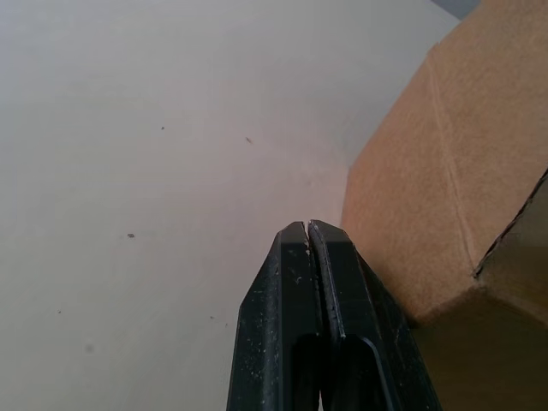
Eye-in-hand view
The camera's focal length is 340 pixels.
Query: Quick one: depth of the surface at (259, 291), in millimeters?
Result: 69 millimeters
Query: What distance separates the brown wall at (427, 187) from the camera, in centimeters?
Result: 8.1 centimeters
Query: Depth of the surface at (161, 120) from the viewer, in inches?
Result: 5.6 inches
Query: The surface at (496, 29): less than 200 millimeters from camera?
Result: yes
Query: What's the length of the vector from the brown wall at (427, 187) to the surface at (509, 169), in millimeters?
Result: 18 millimeters
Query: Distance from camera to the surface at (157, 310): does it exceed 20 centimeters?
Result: no
